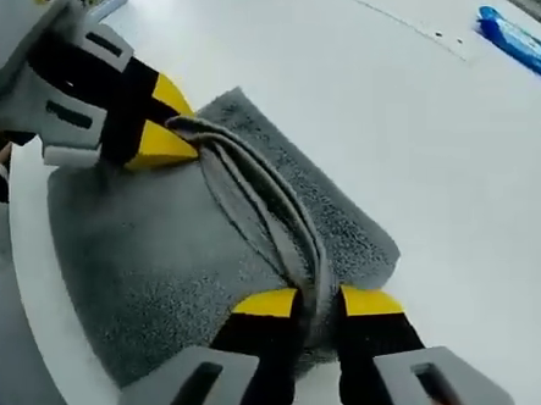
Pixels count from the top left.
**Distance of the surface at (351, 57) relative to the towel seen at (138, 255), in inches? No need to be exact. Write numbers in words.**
Ten inches

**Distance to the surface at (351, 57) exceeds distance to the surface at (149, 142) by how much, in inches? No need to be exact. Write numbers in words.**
Four inches

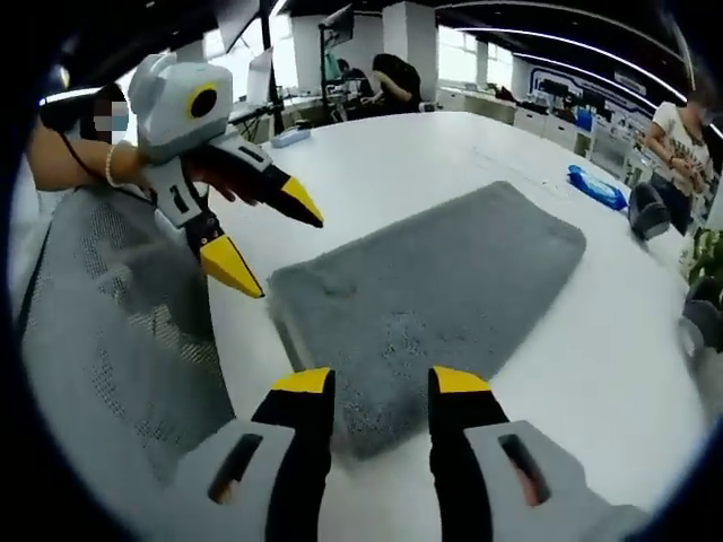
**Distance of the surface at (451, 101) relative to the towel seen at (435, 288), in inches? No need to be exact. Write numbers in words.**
One hundred thirty-eight inches

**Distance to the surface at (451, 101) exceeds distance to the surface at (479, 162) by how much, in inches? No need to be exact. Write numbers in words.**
Eighty-seven inches

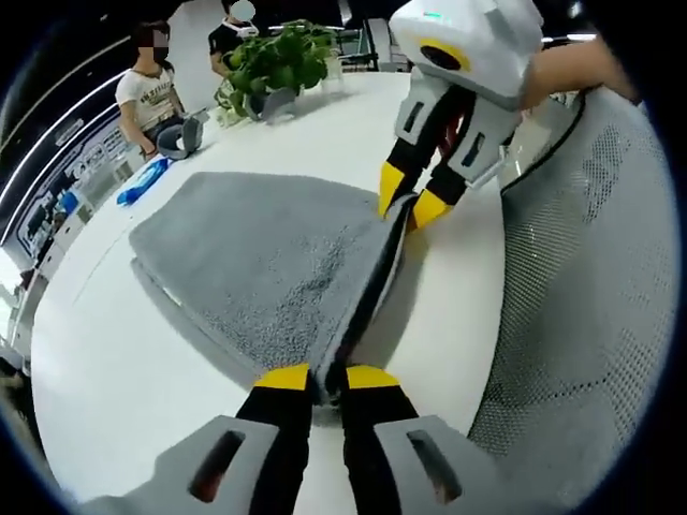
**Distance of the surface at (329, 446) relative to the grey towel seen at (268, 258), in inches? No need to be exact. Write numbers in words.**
Six inches

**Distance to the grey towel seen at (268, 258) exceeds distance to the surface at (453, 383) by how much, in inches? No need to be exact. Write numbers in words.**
Three inches

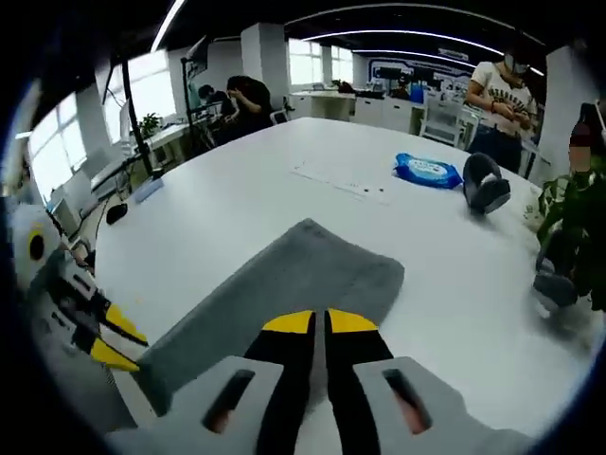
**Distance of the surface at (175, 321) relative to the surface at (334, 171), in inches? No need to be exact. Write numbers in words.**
Eighteen inches

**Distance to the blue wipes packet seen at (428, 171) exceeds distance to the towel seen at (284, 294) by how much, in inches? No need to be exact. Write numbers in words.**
Eight inches

